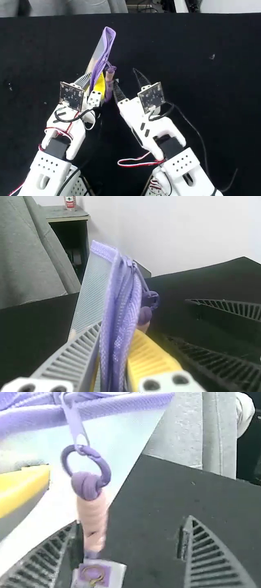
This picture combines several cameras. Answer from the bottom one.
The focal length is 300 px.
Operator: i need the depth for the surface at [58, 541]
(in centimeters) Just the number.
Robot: 11.8
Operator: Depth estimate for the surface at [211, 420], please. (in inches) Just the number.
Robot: 22.1
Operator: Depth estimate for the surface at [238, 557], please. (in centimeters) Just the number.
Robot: 33.2
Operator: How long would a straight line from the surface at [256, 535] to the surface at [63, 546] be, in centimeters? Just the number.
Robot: 30.0
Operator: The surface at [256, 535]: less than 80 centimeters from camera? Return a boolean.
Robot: True
